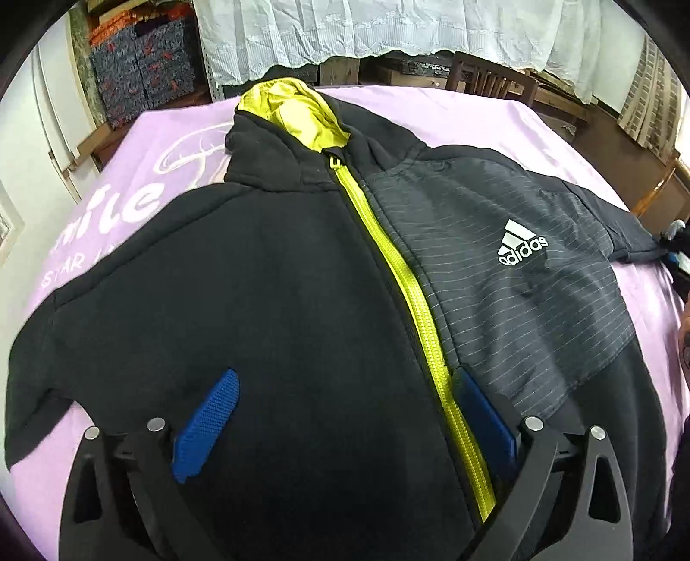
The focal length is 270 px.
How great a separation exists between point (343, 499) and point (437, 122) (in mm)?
399

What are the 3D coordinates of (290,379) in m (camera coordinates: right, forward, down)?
(-0.024, 0.109, 0.037)

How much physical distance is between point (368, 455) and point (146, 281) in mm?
160

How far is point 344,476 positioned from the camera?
0.285 feet

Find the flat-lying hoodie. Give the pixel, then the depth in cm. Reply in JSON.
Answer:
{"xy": [302, 301], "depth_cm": 12.8}

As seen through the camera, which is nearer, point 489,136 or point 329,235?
point 329,235

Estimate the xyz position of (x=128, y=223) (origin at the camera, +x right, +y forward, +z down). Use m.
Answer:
(-0.204, 0.180, -0.065)

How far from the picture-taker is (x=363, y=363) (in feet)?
0.367

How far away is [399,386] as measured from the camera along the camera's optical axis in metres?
0.107

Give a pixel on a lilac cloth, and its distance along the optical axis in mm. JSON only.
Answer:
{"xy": [496, 116], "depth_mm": 344}

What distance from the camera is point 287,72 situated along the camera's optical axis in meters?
0.716

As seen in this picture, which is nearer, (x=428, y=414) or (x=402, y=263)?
(x=428, y=414)

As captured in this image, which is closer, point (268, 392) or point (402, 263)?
point (268, 392)

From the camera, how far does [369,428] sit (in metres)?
0.097

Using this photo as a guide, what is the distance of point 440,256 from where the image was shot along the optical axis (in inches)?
5.55

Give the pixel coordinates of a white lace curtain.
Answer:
(388, 29)

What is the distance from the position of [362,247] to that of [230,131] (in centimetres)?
24.4

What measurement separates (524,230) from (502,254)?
3.2 centimetres

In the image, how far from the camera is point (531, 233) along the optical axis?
0.476 feet

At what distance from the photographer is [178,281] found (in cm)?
13.5
